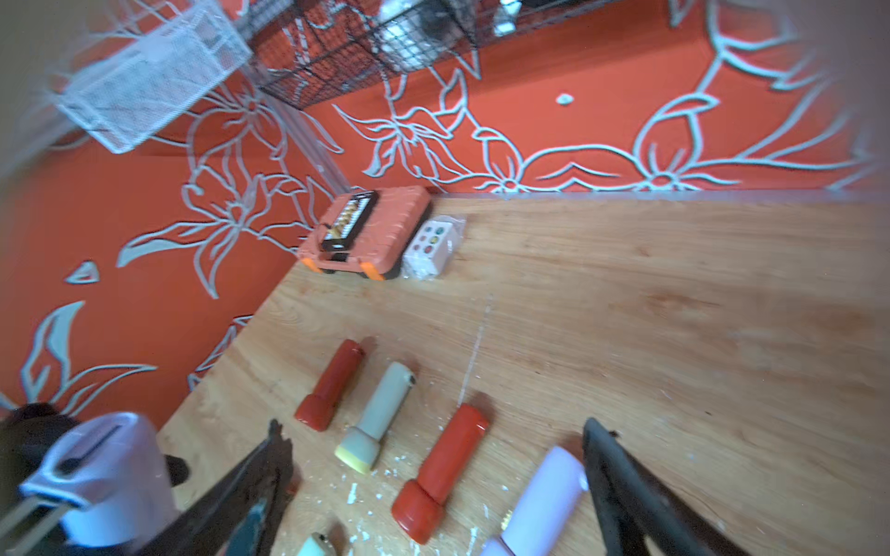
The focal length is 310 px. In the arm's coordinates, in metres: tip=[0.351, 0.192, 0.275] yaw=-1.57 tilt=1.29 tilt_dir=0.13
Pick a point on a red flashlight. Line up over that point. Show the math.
Red flashlight: pixel (418, 506)
Where the gripper would land: (566, 554)
Offset right in the image: about -0.121 m
Offset up in the image: about 0.033 m
Image right, in the arm's axes = (cos(yaw), sin(yaw)) = (cos(-1.57), sin(-1.57)) = (0.001, -1.000)
Image up, in the arm's axes = (-sin(yaw), cos(yaw)) = (1.000, 0.001)
Move = offset right * image right + offset up * image up = -0.121 * (0.001, -1.000) + 0.033 * (1.000, 0.001) = (0.033, 0.121) m
Target = tip + move = (0.351, 0.192) + (0.033, 0.121) = (0.384, 0.313) m
Distance to move = sqrt(0.033^2 + 0.121^2) = 0.125 m
Lined up already (within 0.02 m)? 0.125 >= 0.02, so no
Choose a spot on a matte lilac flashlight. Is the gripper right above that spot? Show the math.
Matte lilac flashlight: pixel (545, 506)
Where the gripper would land: (566, 554)
Offset right in the image: about -0.005 m
Offset up in the image: about 0.026 m
Image right, in the arm's axes = (cos(yaw), sin(yaw)) = (cos(-1.57), sin(-1.57)) = (0.001, -1.000)
Image up, in the arm's axes = (-sin(yaw), cos(yaw)) = (1.000, 0.001)
Move = offset right * image right + offset up * image up = -0.005 * (0.001, -1.000) + 0.026 * (1.000, 0.001) = (0.026, 0.005) m
Target = tip + move = (0.351, 0.192) + (0.026, 0.005) = (0.377, 0.197) m
Distance to move = sqrt(0.026^2 + 0.005^2) = 0.026 m
Lined up (within 0.02 m)? 0.026 >= 0.02, so no
